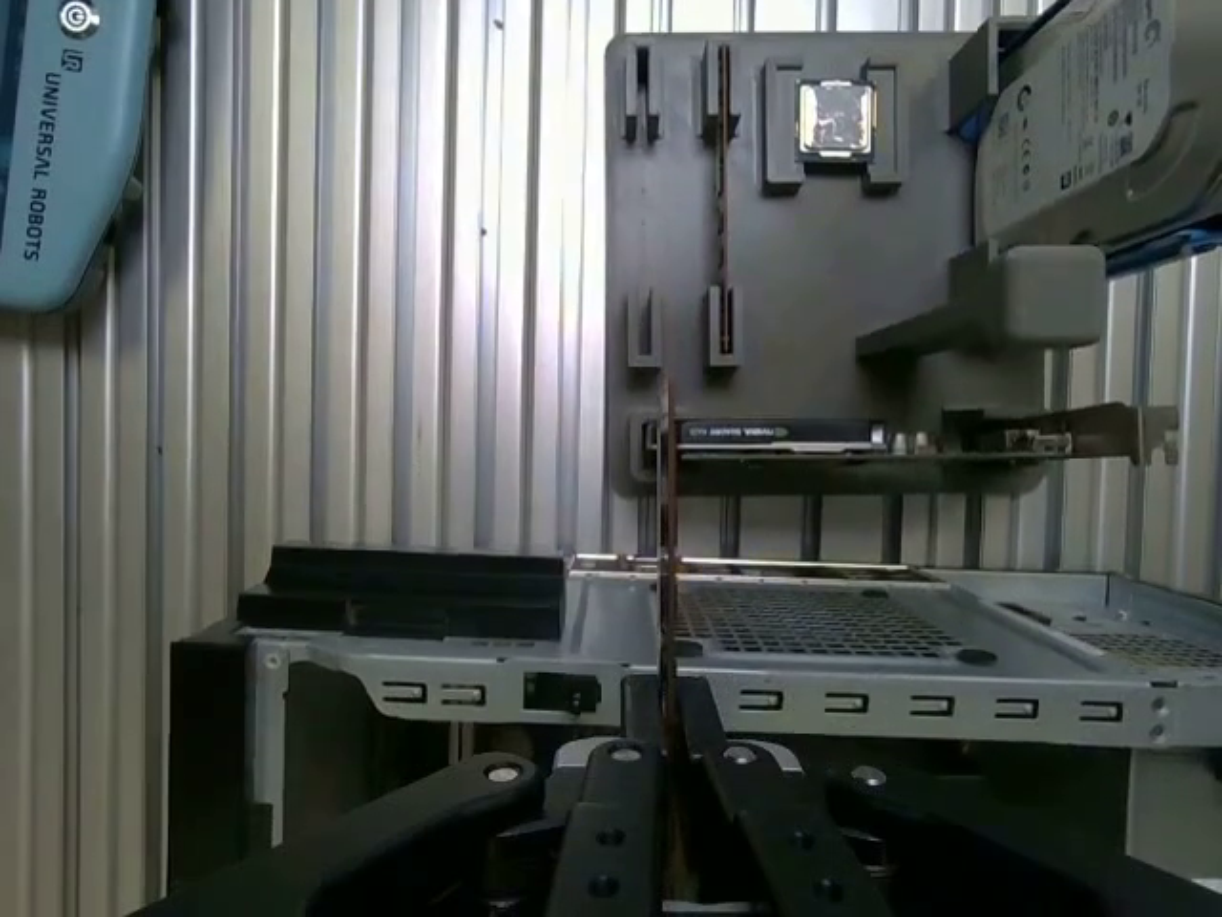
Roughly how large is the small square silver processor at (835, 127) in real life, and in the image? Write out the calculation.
Real span ≈ 3.5 cm
Edge pixels: (835, 81), (835, 161)
Span in the image = 161 − 81 = 80 px
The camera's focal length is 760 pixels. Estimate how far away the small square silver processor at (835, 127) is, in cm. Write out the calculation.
Depth = focal length × real span / span in the image = 760 × 3.5 / 80 = 33.2 cm
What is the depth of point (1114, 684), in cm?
19.2
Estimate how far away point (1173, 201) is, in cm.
22.9
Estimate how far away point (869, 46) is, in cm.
34.5
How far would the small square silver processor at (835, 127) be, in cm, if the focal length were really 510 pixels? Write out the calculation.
Depth = focal length × real span / span in the image = 510 × 3.5 / 80 = 22.3 cm
